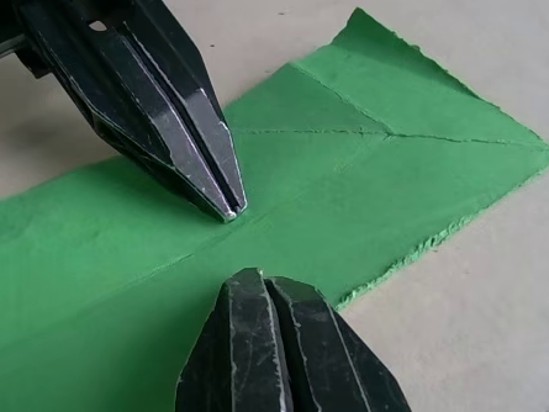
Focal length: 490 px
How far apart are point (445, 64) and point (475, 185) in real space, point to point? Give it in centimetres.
5.8 cm

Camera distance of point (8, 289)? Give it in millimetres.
107 mm

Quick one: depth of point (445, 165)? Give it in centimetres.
12.5 cm

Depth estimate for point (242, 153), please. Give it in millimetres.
134 mm

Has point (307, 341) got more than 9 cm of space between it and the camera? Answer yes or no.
no

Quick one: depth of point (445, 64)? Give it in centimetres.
16.1 cm

